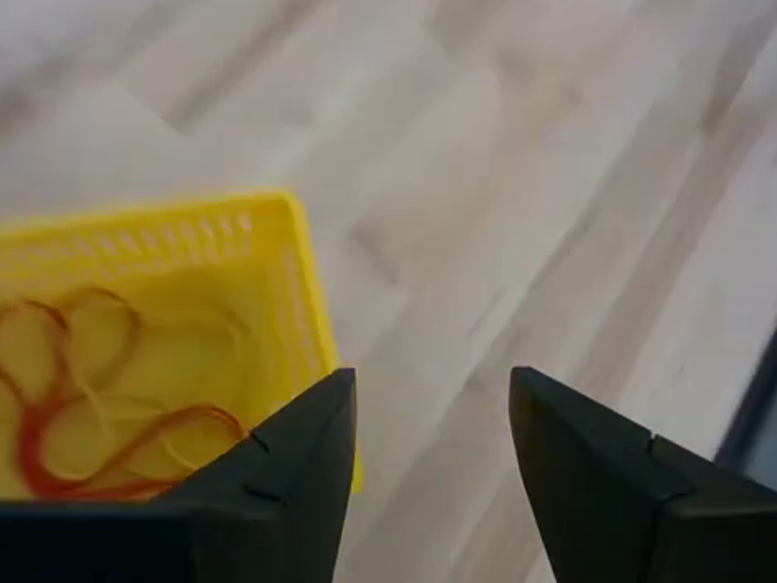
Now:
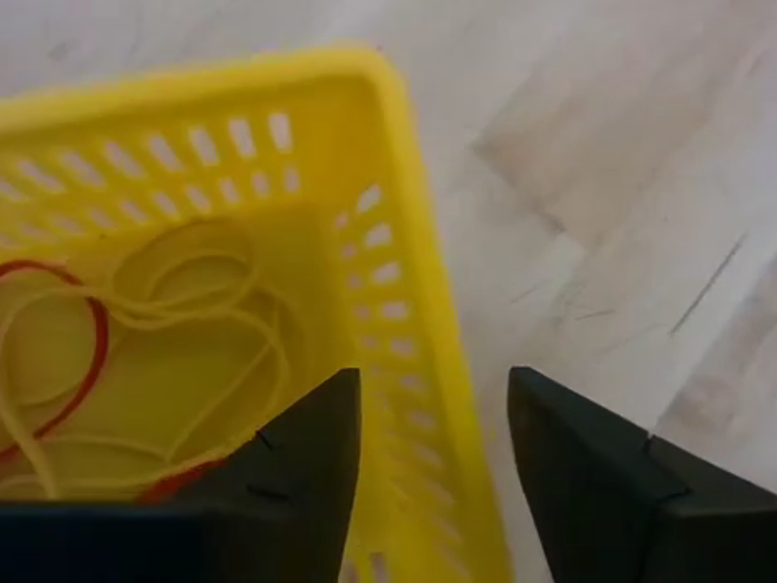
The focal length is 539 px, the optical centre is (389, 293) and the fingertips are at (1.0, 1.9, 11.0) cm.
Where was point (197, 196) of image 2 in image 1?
[194, 256]
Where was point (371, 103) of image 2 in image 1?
[288, 216]
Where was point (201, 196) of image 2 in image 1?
[196, 256]
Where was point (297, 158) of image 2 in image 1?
[252, 237]
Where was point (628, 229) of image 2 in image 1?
[437, 283]
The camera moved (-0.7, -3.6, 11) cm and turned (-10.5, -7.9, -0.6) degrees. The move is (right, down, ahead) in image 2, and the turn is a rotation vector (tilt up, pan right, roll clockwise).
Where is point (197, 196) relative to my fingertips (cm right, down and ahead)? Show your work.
Match in image 1: (194, 256)
Lens distortion: small
With the camera's turn undone = (194, 256) rotated by (10.5, 7.9, 0.6) degrees = (271, 156)
Shift in x = 271 - 197 = 74 px
Pixels from centre = 271 - 389 = -118 px
Depth = (focal length * move right - pixels from centre * move ahead) / shift = (539 * (-0.7) - (-118) * 11) / 74 = (-377.3 - (-1298)) / 74 = 920.7 / 74 = 12.4 cm
Right of the camera = (x - centre x) * depth / focal length = (197 - 389) * 12.4 / 539 = -4.4 cm
Down from the camera = (y - centre y) * depth / focal length = (196 - 293) * 12.4 / 539 = -2.2 cm
Offset = (right, down, depth) - fingertips = (-4.4, -2.2, 12.4) - (1.0, 1.9, 11.0) = (-5.4, -4.1, 1.4) cm
Would the fingertips close on that exact spot? no
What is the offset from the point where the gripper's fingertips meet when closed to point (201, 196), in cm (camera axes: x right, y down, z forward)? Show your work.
Match in image 1: (196, 256)
Lens distortion: small
With the camera's turn undone = (196, 256) rotated by (10.5, 7.9, 0.6) degrees = (273, 156)
Shift in x = 273 - 201 = 72 px
Pixels from centre = 273 - 389 = -116 px
Depth = (focal length * move right - pixels from centre * move ahead) / shift = (539 * (-0.7) - (-116) * 11) / 72 = (-377.3 - (-1276)) / 72 = 898.7 / 72 = 12.5 cm
Right of the camera = (x - centre x) * depth / focal length = (201 - 389) * 12.5 / 539 = -4.4 cm
Down from the camera = (y - centre y) * depth / focal length = (196 - 293) * 12.5 / 539 = -2.2 cm
Offset = (right, down, depth) - fingertips = (-4.4, -2.2, 12.5) - (1.0, 1.9, 11.0) = (-5.4, -4.1, 1.5) cm
Would the fingertips close on that exact spot? no
